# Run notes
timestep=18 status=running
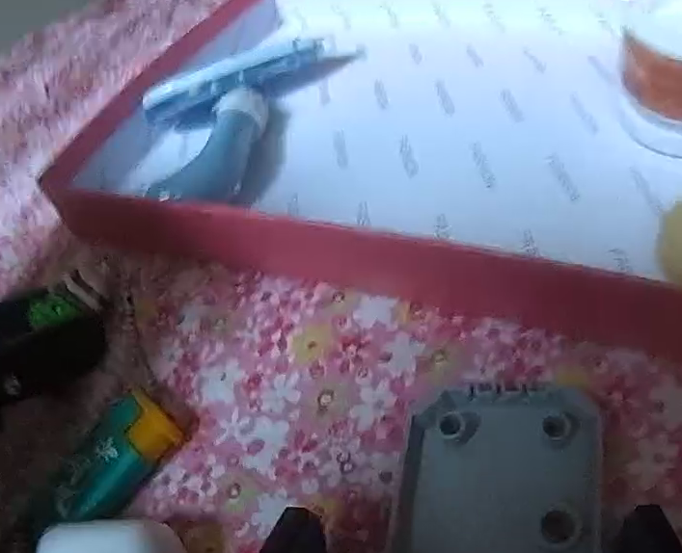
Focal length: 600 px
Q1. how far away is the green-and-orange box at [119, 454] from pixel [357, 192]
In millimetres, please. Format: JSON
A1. {"result_mm": 109}

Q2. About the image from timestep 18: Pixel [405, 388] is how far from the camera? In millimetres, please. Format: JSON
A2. {"result_mm": 146}

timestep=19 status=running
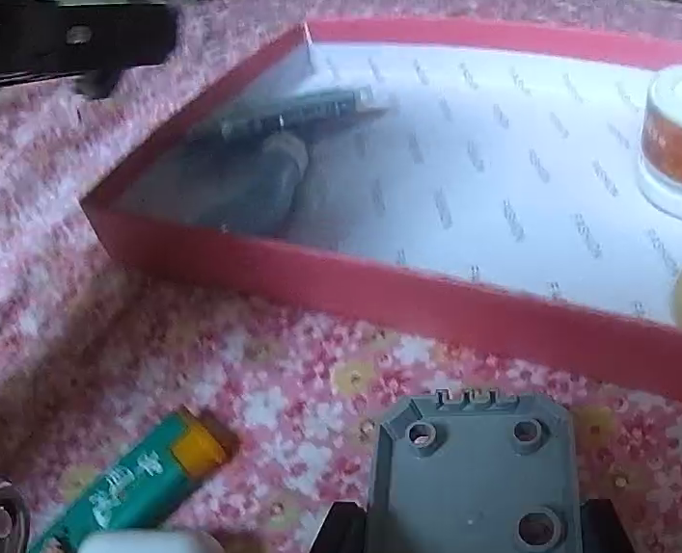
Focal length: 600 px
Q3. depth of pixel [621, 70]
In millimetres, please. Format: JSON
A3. {"result_mm": 248}

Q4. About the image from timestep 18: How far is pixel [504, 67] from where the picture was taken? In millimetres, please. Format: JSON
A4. {"result_mm": 225}

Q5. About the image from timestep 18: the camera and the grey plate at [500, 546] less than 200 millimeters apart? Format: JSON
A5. {"result": true}

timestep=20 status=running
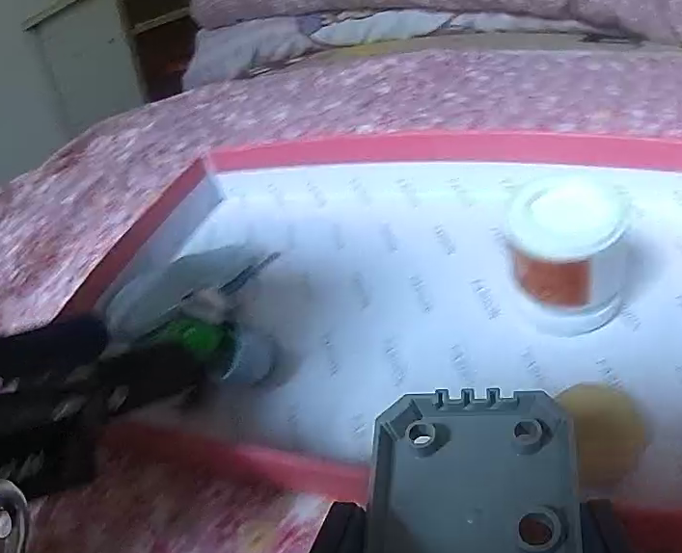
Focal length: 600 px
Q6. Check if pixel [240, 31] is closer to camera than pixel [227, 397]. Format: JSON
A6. {"result": false}

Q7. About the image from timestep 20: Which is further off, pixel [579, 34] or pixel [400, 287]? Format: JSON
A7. {"result": "pixel [579, 34]"}

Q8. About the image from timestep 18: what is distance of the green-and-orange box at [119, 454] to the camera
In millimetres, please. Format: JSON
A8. {"result_mm": 148}

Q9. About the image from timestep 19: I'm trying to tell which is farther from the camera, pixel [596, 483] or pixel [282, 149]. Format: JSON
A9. {"result": "pixel [282, 149]"}

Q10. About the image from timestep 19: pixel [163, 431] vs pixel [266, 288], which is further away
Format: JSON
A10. {"result": "pixel [266, 288]"}

